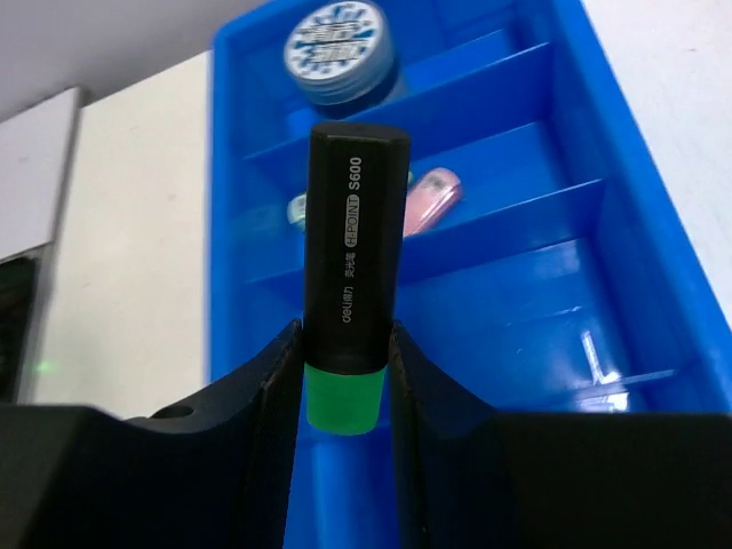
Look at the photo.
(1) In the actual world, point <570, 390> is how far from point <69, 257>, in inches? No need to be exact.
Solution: It's about 17 inches.
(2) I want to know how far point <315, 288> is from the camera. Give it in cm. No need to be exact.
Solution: Depth: 12 centimetres.
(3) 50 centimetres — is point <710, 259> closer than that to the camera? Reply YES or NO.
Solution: YES
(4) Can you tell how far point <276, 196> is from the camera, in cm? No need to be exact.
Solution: It's about 29 centimetres away.
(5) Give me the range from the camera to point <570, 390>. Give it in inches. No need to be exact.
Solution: Close to 9 inches.
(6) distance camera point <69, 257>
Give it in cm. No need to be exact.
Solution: That's 40 centimetres.
